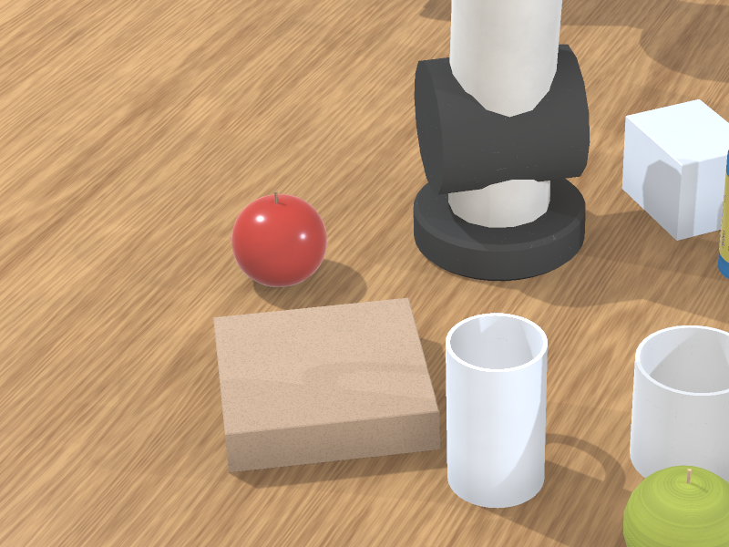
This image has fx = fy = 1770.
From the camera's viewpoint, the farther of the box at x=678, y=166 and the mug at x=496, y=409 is the box.
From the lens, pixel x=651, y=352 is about 1.23 m away.
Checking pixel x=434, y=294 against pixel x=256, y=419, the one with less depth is pixel x=256, y=419.
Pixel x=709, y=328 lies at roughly 1.23 m from the camera.
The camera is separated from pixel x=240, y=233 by 1.42 m.
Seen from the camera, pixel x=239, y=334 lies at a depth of 1.33 m.
